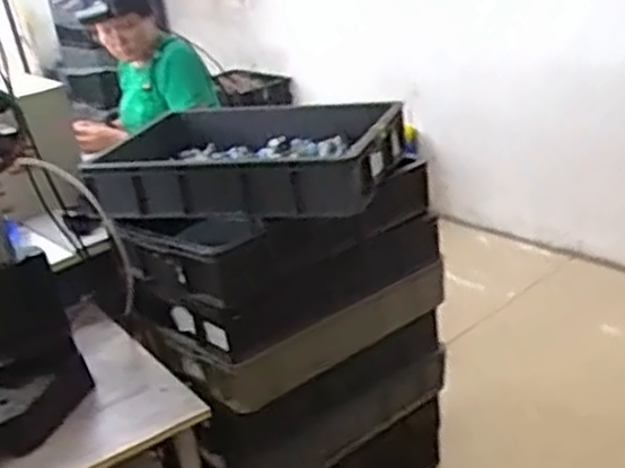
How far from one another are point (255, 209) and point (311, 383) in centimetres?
38.8

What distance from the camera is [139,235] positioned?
1538 millimetres

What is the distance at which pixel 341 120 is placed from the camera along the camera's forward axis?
1.705 meters

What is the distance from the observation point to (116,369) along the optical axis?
1.518 meters

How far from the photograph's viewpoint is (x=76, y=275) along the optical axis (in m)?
1.652

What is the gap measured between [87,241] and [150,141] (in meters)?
0.315

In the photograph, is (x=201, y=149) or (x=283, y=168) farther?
(x=201, y=149)

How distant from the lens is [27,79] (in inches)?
67.14

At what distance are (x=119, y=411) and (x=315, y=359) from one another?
0.387 meters

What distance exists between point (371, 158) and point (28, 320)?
0.722m

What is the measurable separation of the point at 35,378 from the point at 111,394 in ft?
0.502

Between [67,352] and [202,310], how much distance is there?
27.1 centimetres

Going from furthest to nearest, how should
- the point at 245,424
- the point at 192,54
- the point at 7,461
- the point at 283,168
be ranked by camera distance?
the point at 192,54 → the point at 245,424 → the point at 283,168 → the point at 7,461

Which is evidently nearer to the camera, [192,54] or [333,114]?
[333,114]

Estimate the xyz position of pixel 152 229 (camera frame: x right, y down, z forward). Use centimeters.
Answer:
(-29.7, -0.8, 155.2)

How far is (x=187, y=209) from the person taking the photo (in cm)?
153.1

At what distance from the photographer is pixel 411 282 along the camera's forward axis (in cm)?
175.1

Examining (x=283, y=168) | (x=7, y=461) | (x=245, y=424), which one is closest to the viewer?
(x=7, y=461)

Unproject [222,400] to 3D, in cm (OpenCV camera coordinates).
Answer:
(-16.7, 31.2, 154.8)

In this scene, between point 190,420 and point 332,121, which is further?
point 332,121

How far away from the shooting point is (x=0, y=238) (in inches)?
50.71

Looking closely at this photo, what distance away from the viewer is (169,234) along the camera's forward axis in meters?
1.549

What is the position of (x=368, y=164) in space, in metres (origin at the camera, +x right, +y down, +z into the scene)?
(0.101, -0.127, 1.513)
